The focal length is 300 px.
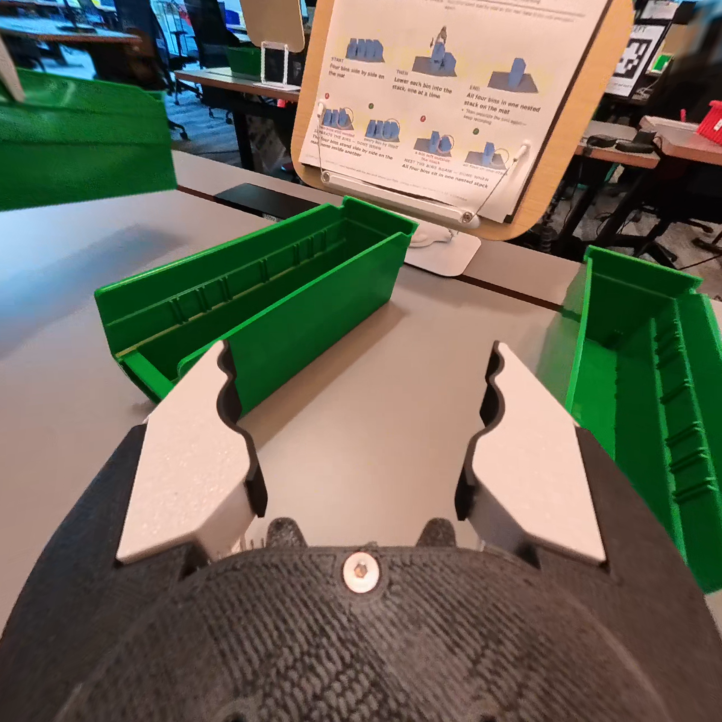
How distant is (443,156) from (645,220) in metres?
3.487

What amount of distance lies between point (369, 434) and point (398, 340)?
128 mm

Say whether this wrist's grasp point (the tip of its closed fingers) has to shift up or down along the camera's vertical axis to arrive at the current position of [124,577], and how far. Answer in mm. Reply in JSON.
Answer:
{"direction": "down", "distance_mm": 52}

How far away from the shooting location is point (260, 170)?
2.445 metres

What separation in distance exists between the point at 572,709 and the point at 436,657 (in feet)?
0.054

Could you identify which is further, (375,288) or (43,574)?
(375,288)

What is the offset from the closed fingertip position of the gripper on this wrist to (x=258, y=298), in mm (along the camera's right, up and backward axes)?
(-108, 52, -169)

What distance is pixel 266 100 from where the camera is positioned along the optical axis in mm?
2046

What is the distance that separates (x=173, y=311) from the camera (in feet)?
0.830

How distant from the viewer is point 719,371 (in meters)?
0.217

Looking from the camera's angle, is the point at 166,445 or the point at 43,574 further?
the point at 166,445

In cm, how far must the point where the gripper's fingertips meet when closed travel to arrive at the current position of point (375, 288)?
20.3

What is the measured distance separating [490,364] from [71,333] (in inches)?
15.93

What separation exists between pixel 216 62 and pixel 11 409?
4875 mm

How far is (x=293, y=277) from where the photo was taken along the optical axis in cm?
34.9

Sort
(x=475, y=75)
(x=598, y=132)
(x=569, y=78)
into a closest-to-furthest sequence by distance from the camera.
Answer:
(x=569, y=78) → (x=475, y=75) → (x=598, y=132)

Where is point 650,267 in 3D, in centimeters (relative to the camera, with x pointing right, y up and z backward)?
(30.0, 9.7, -31.3)

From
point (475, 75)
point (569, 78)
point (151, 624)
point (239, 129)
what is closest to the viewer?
point (151, 624)

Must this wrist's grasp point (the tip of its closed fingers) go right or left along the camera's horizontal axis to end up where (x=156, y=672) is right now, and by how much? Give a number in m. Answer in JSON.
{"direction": "left", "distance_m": 0.027}

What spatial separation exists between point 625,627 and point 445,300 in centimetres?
39.6

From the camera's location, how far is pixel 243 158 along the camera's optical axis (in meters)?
2.257

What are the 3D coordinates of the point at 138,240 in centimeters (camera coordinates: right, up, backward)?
(-32.9, 17.9, -44.9)

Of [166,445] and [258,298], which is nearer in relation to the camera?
[166,445]

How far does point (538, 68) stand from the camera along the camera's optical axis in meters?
0.309

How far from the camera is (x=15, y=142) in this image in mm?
266

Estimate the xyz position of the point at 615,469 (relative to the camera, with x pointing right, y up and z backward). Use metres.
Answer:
(0.060, -0.026, -0.072)

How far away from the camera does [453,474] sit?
251 mm
